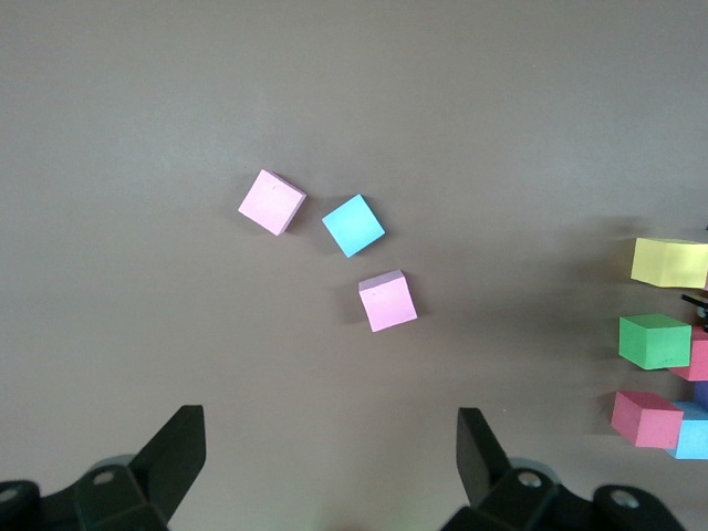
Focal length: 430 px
Verify: the spot at [32, 511] has smaller depth from the camera than the spot at [540, 214].
A: No B: Yes
B
How far from the camera would you say the spot at [487, 34] is?
A: 56.9 cm B: 34.5 cm
A
What distance is there between the spot at [118, 190] and the spot at [32, 511]?
A: 25.8 cm B: 58.9 cm C: 39.0 cm
B
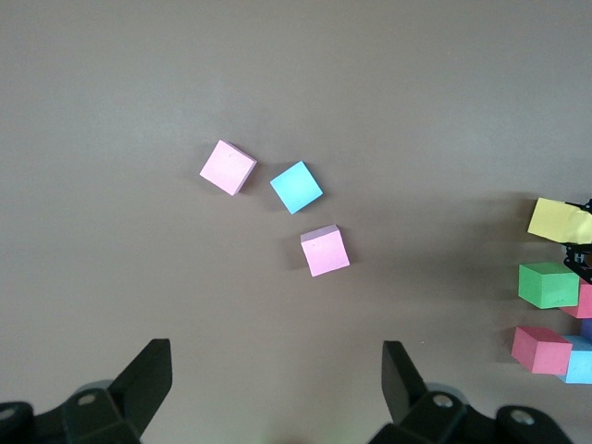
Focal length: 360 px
Verify: the spot at [119, 327] has smaller depth from the camera than the spot at [68, 53].
A: Yes B: No
B
How far from the camera would you say the spot at [4, 195] is?
A: 104.9 cm B: 60.6 cm C: 181.7 cm
B
What distance is there between the spot at [578, 257] and the spot at [68, 53]?
A: 84.9 cm B: 42.1 cm
A
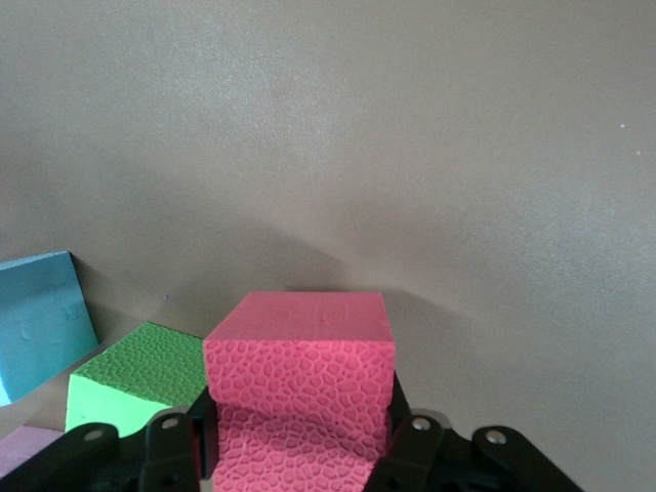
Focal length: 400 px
Verify: the spot at [582, 21] has smaller depth from the camera than the spot at [373, 330].
A: Yes B: No
B
How far from the camera would you say the spot at [308, 331] is?
A: 13.4 cm B: 19.0 cm C: 27.0 cm D: 38.5 cm
A
What distance is there between the spot at [167, 160] and the spot at [205, 353]?
A: 12.1 cm B: 6.8 cm
A
